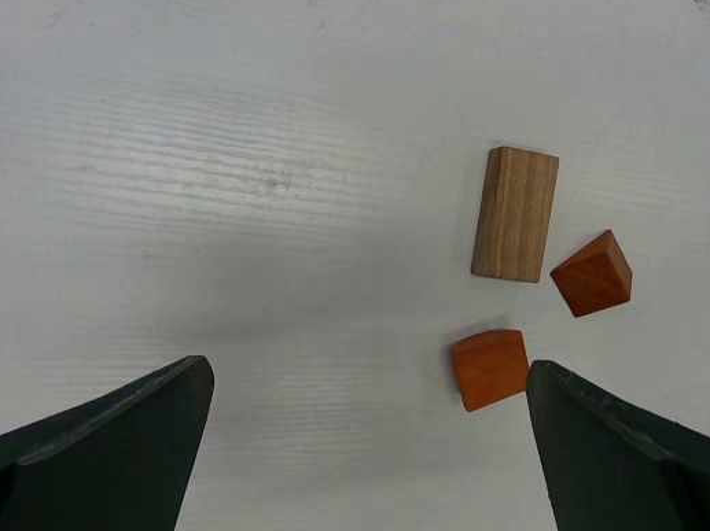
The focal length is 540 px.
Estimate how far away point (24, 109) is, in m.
0.200
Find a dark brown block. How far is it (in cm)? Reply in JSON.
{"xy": [521, 176], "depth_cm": 24.2}
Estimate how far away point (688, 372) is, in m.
0.301
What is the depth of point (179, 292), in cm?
22.4
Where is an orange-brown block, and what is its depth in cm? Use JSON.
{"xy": [490, 361], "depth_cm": 24.7}
